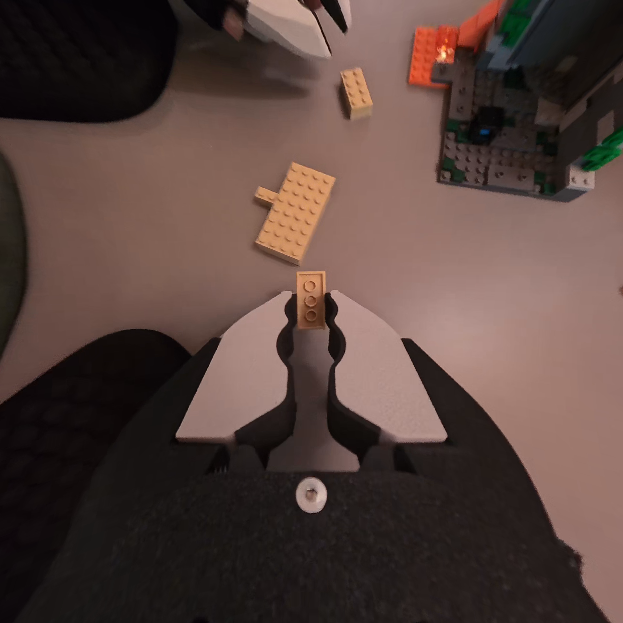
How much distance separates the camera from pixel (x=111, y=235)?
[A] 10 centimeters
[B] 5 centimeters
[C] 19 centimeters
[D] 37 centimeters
[C]
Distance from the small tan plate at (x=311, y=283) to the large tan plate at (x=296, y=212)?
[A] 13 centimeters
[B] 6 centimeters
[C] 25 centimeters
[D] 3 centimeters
[B]
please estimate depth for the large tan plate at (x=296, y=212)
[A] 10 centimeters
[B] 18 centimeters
[B]
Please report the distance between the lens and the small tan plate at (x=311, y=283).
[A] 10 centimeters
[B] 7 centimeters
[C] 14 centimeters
[C]
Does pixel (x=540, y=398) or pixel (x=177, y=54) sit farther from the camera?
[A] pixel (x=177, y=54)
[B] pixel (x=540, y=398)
[A]
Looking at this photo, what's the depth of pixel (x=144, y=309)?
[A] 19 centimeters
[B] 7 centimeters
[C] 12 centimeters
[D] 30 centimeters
[A]
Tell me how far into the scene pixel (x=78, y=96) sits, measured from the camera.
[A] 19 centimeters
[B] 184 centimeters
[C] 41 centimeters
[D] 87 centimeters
[A]
